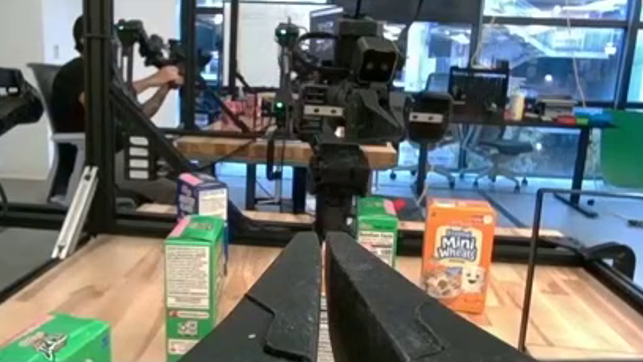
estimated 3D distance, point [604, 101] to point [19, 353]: 472.7 centimetres
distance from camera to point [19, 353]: 24.2 centimetres
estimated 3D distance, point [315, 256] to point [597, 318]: 59.5 centimetres
